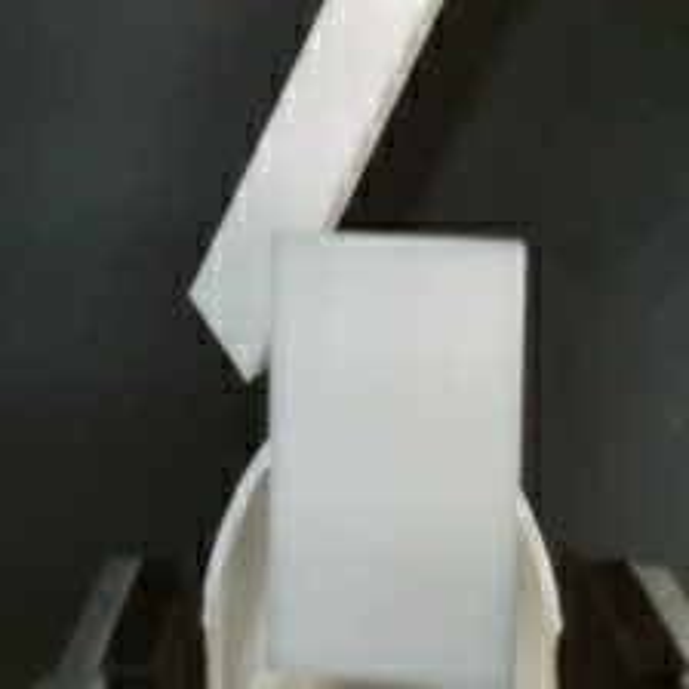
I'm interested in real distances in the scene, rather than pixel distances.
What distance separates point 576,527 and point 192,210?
13.6 cm

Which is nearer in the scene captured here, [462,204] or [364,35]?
[364,35]

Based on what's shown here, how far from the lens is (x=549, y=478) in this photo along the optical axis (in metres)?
0.156

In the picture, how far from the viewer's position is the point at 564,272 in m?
0.154

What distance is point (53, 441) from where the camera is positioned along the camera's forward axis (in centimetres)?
16.2

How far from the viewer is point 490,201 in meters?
0.154

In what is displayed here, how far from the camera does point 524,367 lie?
0.156 metres

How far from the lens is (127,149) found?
0.158m

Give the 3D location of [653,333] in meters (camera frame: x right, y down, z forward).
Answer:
(0.096, -0.001, 0.153)

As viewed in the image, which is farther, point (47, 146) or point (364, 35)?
point (47, 146)

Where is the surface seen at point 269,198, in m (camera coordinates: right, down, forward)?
(-0.021, -0.021, 0.126)

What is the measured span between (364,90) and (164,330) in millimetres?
81

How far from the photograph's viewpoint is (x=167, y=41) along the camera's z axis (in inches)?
6.17

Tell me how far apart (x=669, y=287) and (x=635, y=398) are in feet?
0.072

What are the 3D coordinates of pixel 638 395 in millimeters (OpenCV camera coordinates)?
(91, 10, 154)

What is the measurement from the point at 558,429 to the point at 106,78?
6.25 inches

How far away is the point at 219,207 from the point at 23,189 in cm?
6.6

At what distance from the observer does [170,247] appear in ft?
0.521

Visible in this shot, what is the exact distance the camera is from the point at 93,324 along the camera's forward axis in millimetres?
161

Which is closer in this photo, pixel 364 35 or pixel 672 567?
pixel 364 35

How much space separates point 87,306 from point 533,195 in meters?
0.146
